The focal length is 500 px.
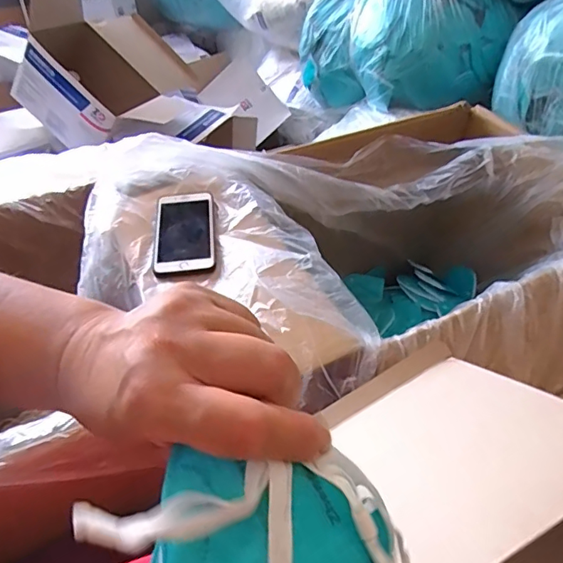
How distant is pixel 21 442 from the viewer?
48.3 centimetres

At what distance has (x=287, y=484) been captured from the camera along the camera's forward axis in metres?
0.191

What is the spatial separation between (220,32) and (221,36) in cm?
3.2

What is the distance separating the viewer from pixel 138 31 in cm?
146.1

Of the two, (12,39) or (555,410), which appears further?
(12,39)

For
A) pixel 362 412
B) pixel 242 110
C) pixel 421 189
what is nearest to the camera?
pixel 362 412

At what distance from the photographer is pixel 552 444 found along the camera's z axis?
316 millimetres

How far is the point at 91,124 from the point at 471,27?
98.7 centimetres

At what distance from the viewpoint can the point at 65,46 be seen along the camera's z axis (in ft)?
4.406

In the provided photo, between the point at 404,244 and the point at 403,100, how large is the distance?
425 mm

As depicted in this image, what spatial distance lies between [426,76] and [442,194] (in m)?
0.542

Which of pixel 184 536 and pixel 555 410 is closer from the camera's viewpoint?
pixel 184 536

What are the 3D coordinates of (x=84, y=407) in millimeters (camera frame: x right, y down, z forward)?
(-88, 56, 224)

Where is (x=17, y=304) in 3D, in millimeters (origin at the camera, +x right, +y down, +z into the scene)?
(-134, 12, 253)

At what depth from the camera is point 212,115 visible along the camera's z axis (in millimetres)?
1327

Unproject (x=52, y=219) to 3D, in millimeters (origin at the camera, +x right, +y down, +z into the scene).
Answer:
(-350, -95, 762)

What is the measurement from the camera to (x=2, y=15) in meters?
2.048

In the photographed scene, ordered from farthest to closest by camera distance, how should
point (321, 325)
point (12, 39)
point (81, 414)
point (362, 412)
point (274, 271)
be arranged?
point (12, 39), point (274, 271), point (321, 325), point (362, 412), point (81, 414)

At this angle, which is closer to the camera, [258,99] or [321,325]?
[321,325]

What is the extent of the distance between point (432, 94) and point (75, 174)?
91.9 cm

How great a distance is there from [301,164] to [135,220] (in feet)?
1.062

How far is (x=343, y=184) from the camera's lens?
0.857 meters

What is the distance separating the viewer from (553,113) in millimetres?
1081
